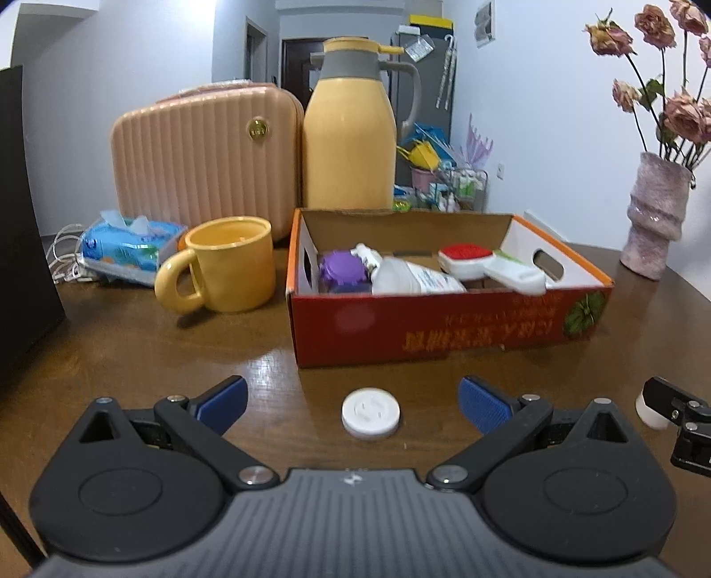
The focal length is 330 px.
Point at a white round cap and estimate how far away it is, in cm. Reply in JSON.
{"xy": [371, 414], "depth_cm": 22.2}
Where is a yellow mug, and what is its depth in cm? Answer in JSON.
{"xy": [226, 265], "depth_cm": 31.1}
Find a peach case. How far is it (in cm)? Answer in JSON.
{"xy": [205, 159], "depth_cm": 40.9}
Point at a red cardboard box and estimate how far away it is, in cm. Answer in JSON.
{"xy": [444, 331], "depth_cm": 26.7}
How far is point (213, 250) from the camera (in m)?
0.300
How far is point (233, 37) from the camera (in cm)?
220.2
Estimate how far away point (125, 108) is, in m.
2.064
